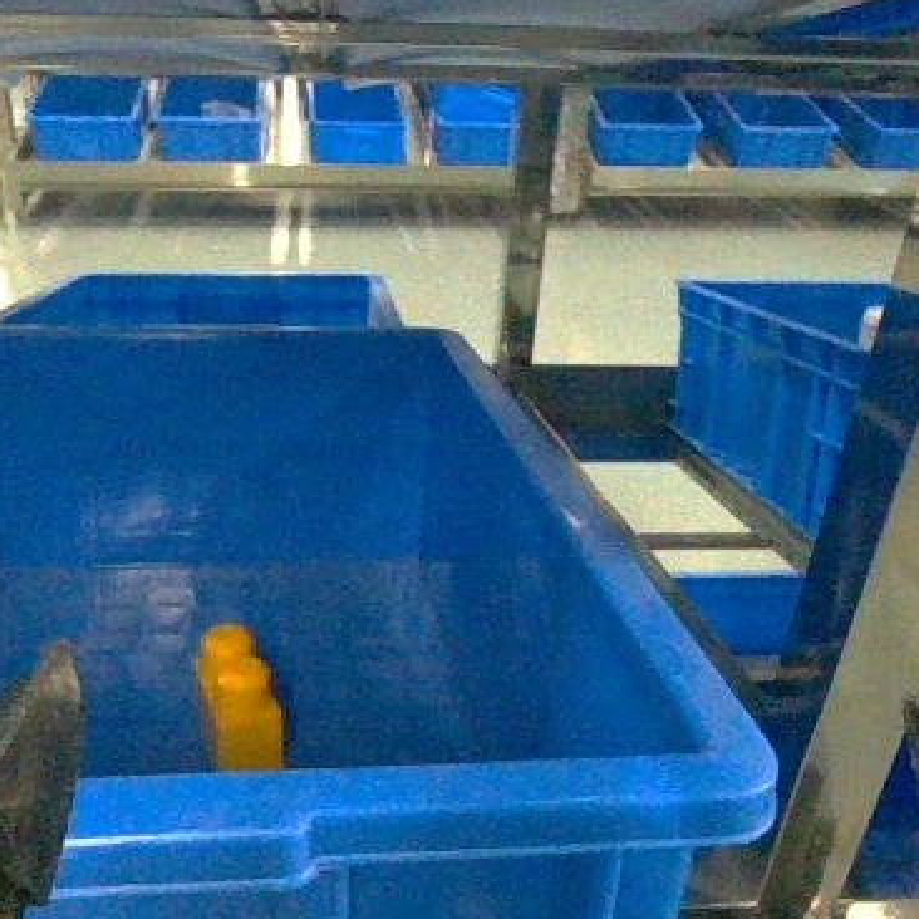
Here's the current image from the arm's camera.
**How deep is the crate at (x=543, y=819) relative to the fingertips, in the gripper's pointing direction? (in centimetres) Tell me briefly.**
Around 8.3 cm to go.

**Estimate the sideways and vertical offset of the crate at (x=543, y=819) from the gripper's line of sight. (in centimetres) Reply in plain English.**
2.5 cm to the right and 11.3 cm down, then it's aligned.

